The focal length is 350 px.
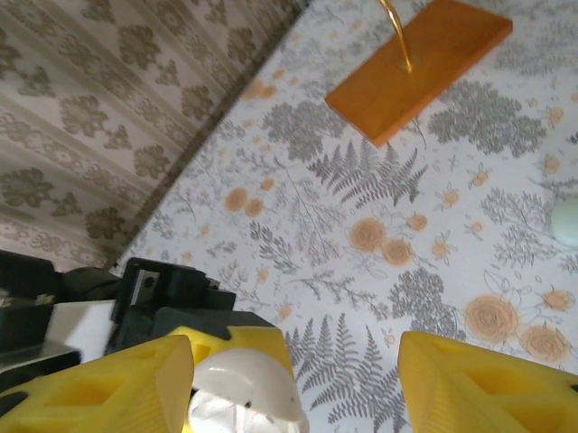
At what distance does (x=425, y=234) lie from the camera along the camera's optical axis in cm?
37.3

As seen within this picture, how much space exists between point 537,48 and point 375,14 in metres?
0.25

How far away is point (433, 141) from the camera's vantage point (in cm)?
41.4

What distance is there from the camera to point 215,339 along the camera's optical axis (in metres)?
0.15

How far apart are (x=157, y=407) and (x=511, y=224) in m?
0.36

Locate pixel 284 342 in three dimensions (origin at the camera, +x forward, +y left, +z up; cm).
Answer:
(17.0, 0.4, -6.1)

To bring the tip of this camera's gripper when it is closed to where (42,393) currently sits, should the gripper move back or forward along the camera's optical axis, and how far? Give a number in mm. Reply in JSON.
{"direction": "back", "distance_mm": 30}

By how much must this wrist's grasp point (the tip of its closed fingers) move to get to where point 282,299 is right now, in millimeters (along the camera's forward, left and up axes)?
(330, 12, -65)

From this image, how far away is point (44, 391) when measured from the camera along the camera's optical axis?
64 millimetres

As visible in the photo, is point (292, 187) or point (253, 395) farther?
point (292, 187)

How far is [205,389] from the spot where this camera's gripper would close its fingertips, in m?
0.06

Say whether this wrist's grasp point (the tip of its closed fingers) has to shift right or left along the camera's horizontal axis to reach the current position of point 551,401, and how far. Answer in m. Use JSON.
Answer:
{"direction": "right", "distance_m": 0.042}

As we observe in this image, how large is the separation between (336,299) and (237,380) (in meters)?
0.28

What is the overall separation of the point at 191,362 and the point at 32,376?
0.08 metres

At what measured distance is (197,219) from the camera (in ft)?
1.82

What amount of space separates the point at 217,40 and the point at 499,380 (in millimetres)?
699

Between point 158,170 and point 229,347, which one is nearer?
point 229,347

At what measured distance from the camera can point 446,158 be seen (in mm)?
397

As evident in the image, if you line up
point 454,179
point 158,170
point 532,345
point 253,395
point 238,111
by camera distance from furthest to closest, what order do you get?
point 158,170
point 238,111
point 454,179
point 532,345
point 253,395

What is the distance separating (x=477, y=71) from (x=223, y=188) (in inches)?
15.02

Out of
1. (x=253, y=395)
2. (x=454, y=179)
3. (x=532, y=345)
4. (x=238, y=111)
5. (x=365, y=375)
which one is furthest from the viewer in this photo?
(x=238, y=111)

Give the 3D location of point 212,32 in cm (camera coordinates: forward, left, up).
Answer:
(63.3, 14.3, 33.3)

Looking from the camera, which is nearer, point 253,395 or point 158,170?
point 253,395

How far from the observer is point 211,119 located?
27.77 inches

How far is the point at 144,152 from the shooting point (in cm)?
64.3

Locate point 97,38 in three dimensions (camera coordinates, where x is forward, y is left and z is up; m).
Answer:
(0.521, 0.289, 0.266)

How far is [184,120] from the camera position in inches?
26.31
